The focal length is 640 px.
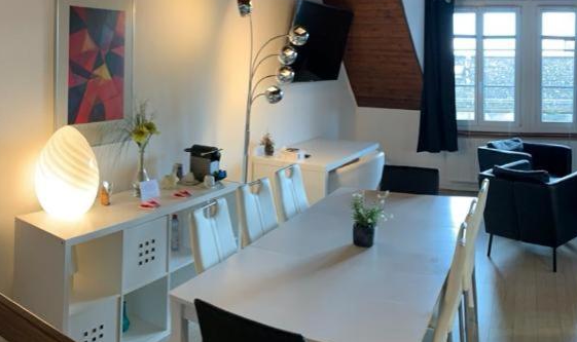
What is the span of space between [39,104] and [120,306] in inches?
45.7

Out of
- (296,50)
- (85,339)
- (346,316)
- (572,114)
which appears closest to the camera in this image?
(346,316)

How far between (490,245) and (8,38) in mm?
3764

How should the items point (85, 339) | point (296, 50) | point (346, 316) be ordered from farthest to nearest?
point (296, 50), point (85, 339), point (346, 316)

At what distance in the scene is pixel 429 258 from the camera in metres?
2.90

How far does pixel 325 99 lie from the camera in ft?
22.9

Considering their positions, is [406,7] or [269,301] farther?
[406,7]

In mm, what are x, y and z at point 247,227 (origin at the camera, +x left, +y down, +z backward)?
(209, 297, -3409)

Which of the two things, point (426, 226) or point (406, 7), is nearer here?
point (426, 226)

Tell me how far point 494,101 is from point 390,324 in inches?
231

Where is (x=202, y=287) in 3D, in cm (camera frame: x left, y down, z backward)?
(34, 47, -262)

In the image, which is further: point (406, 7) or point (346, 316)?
point (406, 7)

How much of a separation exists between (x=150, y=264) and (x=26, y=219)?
0.68 m

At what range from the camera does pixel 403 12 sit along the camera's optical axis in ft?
21.0

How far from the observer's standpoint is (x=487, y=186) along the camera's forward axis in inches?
135

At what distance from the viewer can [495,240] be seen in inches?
220

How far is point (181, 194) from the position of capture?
4.08 meters

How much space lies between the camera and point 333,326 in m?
2.24

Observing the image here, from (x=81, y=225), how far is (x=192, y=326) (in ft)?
2.96

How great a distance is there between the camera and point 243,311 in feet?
7.86

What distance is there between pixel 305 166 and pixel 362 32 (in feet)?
6.92

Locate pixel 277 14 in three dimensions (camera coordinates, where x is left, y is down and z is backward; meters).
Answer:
(0.09, -1.40, -5.84)

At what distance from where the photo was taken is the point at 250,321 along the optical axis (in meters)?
2.07
